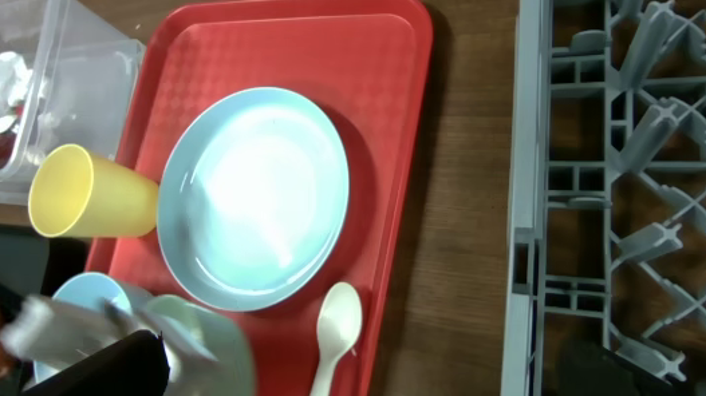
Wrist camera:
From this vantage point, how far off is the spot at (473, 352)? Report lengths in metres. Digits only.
0.283
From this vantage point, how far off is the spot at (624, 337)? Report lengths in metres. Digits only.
0.232
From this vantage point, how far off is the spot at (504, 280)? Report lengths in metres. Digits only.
0.285
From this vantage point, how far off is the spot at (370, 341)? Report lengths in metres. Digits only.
0.295
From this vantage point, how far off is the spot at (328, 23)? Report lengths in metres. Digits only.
0.379
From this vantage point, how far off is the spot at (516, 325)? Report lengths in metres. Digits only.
0.184
